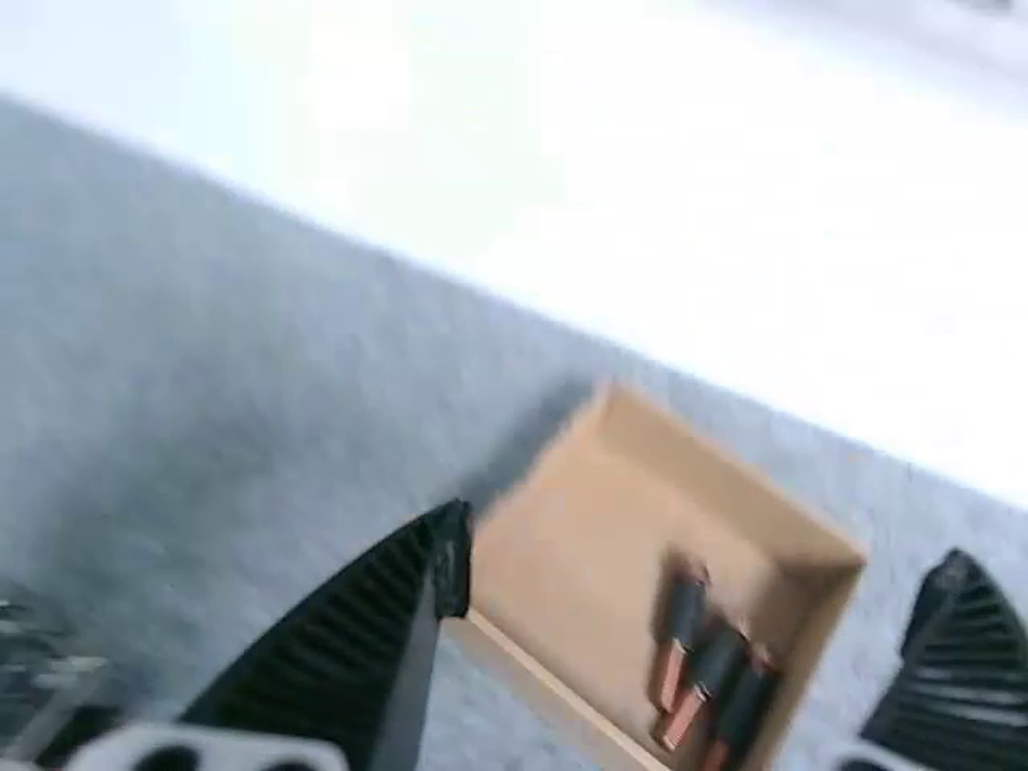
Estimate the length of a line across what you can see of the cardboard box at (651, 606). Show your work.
Physical size ~ 15.9 cm
Edge pixels: (562, 730), (752, 470)
Size in pixels = sqrt((752 - 562)**2 + (730 - 470)**2) = 322 px
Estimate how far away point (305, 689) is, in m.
0.08
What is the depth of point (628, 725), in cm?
34.4
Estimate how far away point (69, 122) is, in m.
0.53
